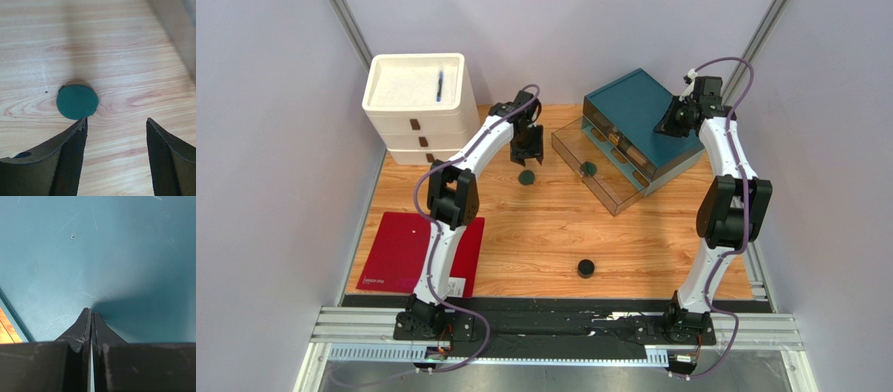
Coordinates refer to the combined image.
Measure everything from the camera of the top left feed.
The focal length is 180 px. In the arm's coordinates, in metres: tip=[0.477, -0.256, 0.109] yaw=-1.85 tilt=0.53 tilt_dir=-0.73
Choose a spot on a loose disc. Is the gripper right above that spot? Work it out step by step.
Loose disc: pixel (76, 102)
Going straight down, the gripper lands at: (99, 85)
Error right in the picture ≈ -0.030 m
Error up in the picture ≈ -0.019 m
Picture right, in the arm's axes = (cos(yaw), sin(yaw)) = (cos(-1.85), sin(-1.85)) = (-0.276, -0.961)
Picture up, in the arm's axes = (-sin(yaw), cos(yaw)) = (0.961, -0.276)
Move = error right × picture right + error up × picture up = -0.030 × (-0.276, -0.961) + (-0.019) × (0.961, -0.276) = (-0.010, 0.034) m
New position = tip + move = (0.477, -0.256) + (-0.010, 0.034) = (0.467, -0.222) m
Length of the move = √((-0.010)² + 0.034²) = 0.035 m
Lined up (within 0.02 m)? 0.035 ≥ 0.02, so no
